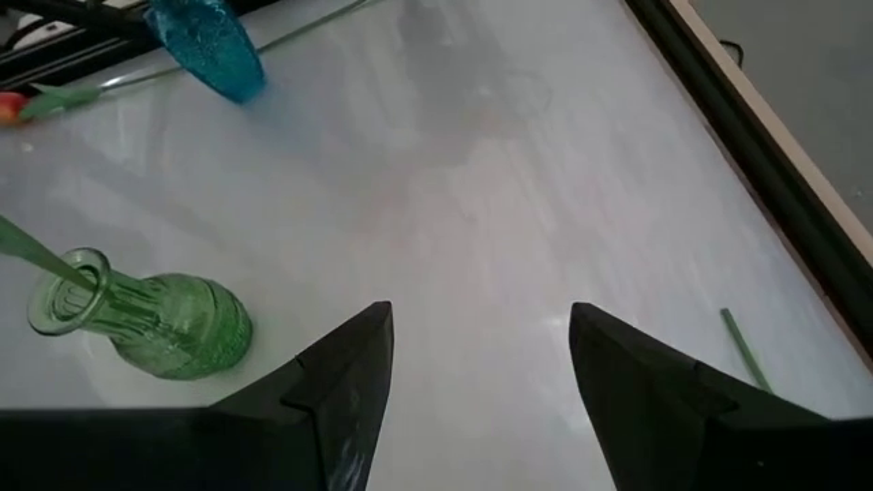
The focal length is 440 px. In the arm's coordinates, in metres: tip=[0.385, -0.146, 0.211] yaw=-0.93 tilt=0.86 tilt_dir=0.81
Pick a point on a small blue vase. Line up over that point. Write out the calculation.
Small blue vase: at (195, 26)
Going straight down, the gripper lands at: (521, 422)
Error right in the picture ≈ -0.261 m
Error up in the picture ≈ 0.331 m
Picture right, in the arm's axes = (cos(yaw), sin(yaw)) = (cos(-0.93), sin(-0.93)) = (0.598, -0.802)
Picture up, in the arm's axes = (-sin(yaw), cos(yaw)) = (0.802, 0.598)
Move = error right * picture right + error up * picture up = -0.261 * (0.598, -0.802) + 0.331 * (0.802, 0.598) = (0.109, 0.407) m
Target = tip + move = (0.385, -0.146) + (0.109, 0.407) = (0.494, 0.261) m
Distance to move = sqrt(0.109^2 + 0.407^2) = 0.421 m
Lined up before moving (within 0.02 m)? 0.421 >= 0.02, so no
